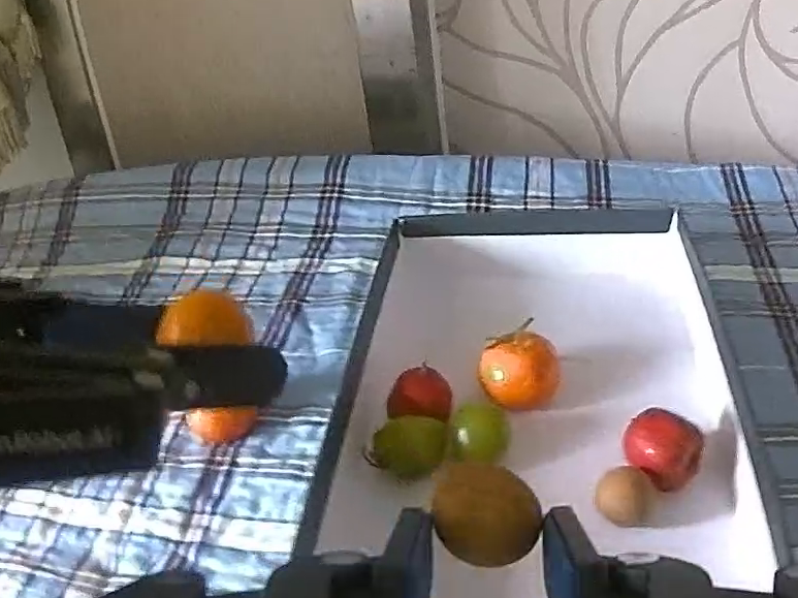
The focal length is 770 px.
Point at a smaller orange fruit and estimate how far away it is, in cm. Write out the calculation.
Location: (518, 368)
Endpoints: (501, 335), (540, 407)
Size in the image = sqrt((540 - 501)**2 + (407 - 335)**2) = 82 px
Physical size ~ 3.8 cm
Depth = focal length * physical size / size in the image = 770 * 3.8 / 82 = 35.7 cm
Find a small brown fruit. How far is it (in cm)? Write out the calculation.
Location: (489, 516)
Endpoints: (478, 566), (495, 465)
Size in the image = sqrt((495 - 478)**2 + (566 - 465)**2) = 102 px
Physical size ~ 1.9 cm
Depth = focal length * physical size / size in the image = 770 * 1.9 / 102 = 14.3 cm
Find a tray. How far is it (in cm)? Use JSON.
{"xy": [615, 288], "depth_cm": 43.9}
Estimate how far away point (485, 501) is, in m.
0.136
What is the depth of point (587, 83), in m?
0.665
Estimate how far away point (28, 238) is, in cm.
55.6
